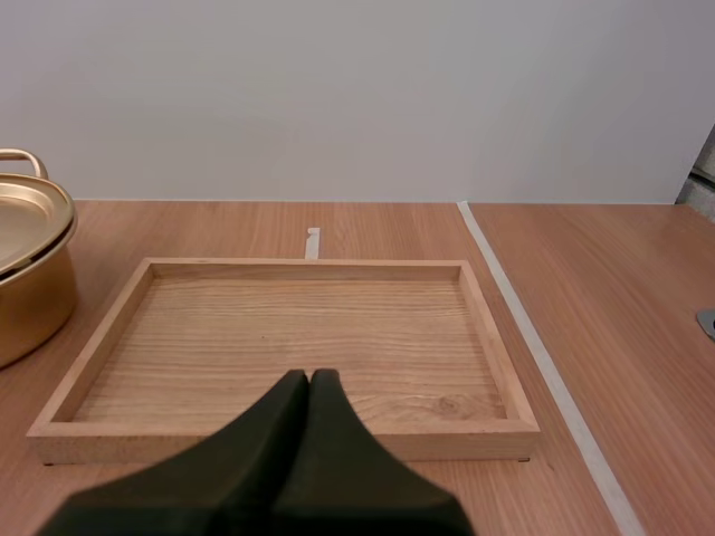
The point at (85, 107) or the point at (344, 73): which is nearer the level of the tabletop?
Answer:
point at (85, 107)
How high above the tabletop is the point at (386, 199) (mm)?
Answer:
0
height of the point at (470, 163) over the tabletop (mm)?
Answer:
48
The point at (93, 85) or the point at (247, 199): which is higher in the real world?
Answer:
point at (93, 85)
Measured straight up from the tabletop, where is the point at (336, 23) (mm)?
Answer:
176
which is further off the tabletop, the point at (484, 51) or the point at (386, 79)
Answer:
point at (484, 51)
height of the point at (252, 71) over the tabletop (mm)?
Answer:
135
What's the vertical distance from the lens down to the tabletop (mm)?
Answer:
220
